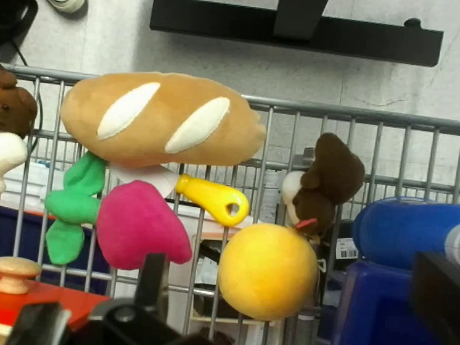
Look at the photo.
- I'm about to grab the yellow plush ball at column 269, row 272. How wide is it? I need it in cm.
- 6.6 cm wide.
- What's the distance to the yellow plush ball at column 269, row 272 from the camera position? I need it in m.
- Looks like 0.286 m.
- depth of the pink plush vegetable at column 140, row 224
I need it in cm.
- Estimated at 30.5 cm.
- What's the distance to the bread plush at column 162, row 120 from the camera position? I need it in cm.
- Looks like 28.7 cm.
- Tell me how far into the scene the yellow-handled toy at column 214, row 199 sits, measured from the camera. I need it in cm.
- 32.7 cm or so.
